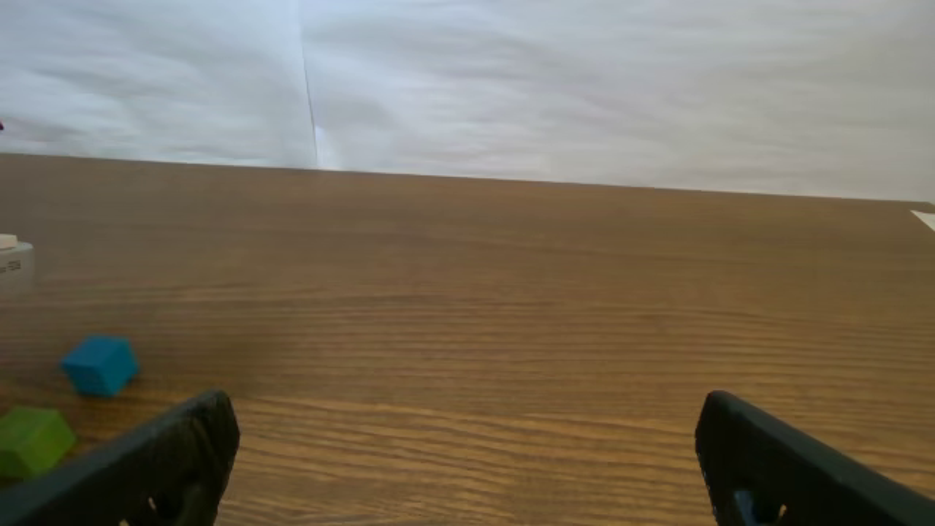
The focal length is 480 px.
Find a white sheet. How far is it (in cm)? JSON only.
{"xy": [143, 79], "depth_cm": 59.5}
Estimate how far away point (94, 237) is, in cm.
48.1
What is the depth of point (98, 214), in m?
0.522
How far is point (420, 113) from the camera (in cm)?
59.7
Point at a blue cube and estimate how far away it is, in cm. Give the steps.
Position in the image: (98, 366)
Endpoints: (81, 344), (123, 386)
Apparent span = sqrt((123 - 81)^2 + (386 - 344)^2) = 59 px
Physical span ≈ 3.9 cm
Depth = focal length * physical span / apparent span = 480 * 3.9 / 59 = 31.7 cm
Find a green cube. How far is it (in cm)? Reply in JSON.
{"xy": [37, 437], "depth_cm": 25.5}
